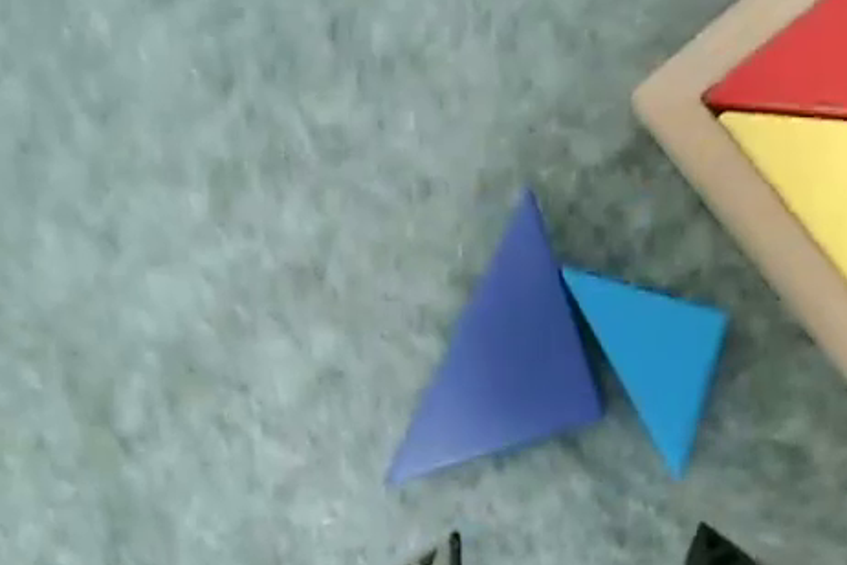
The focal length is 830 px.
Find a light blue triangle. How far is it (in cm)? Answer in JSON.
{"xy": [662, 340], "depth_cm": 15.6}
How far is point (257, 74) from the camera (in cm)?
16.4
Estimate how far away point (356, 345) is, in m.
0.167
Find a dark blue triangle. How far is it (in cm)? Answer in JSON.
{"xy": [510, 386], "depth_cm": 16.2}
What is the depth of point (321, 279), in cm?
16.7
